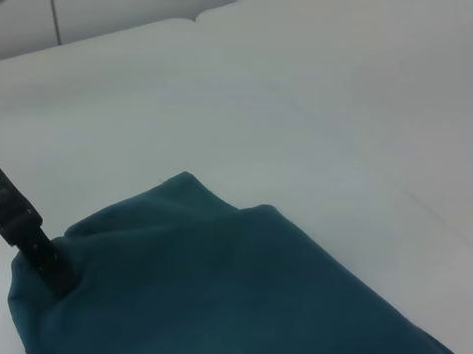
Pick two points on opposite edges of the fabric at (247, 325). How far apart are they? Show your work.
Actual size ≈ 27.1 cm
Edges: (16, 325), (413, 325)
Apparent size = 413 − 16 = 397 px
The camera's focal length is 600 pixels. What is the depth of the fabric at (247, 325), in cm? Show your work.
Distance from the camera = focal length × actual size / apparent size = 600 × 27.1 / 397 = 41.0 cm
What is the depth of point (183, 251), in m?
0.454
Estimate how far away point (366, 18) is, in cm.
75.3
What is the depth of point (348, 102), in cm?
61.6
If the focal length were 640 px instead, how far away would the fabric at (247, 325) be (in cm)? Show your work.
Distance from the camera = focal length × actual size / apparent size = 640 × 27.1 / 397 = 43.7 cm
